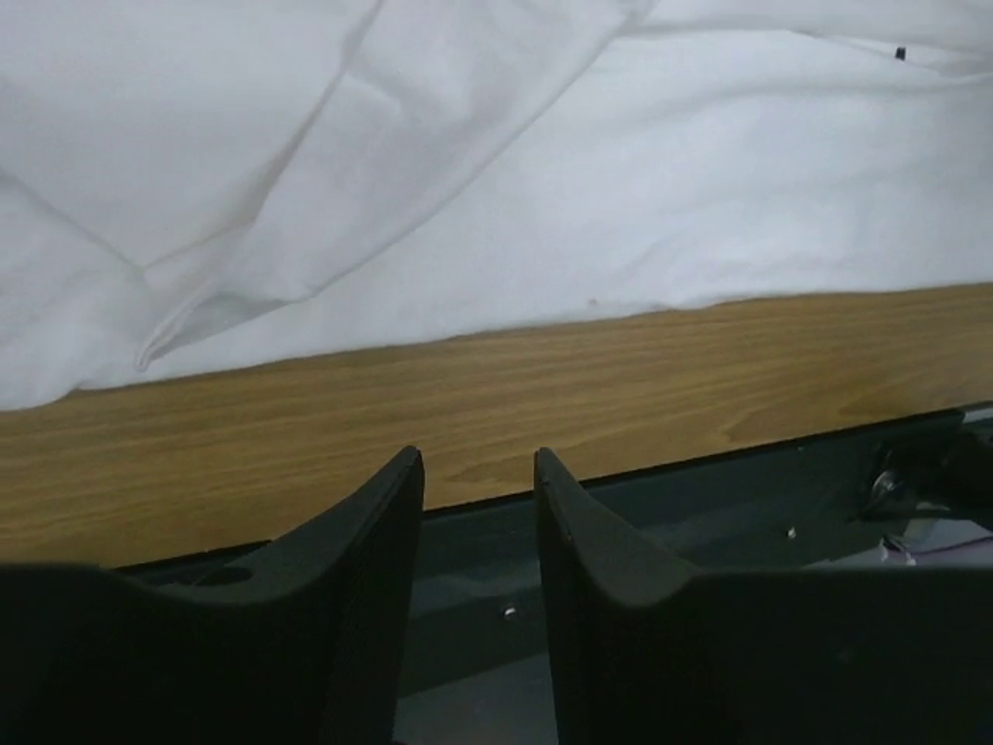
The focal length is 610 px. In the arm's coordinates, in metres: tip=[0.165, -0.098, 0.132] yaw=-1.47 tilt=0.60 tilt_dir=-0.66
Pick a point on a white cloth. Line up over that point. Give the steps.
White cloth: pixel (242, 182)
Going straight down, the gripper lands at: (363, 315)
Error right in the image ~ -0.036 m
Error up in the image ~ 0.053 m
Image right, in the arm's axes = (cos(yaw), sin(yaw)) = (cos(-1.47), sin(-1.47)) = (0.101, -0.995)
Image up, in the arm's axes = (-sin(yaw), cos(yaw)) = (0.995, 0.101)
Move = error right * image right + error up * image up = -0.036 * (0.101, -0.995) + 0.053 * (0.995, 0.101) = (0.049, 0.041) m
New position = tip + move = (0.165, -0.098) + (0.049, 0.041) = (0.214, -0.057) m
Distance to move = sqrt(0.049**2 + 0.041**2) = 0.064 m
Already lined up (within 0.02 m)? 0.064 >= 0.02, so no
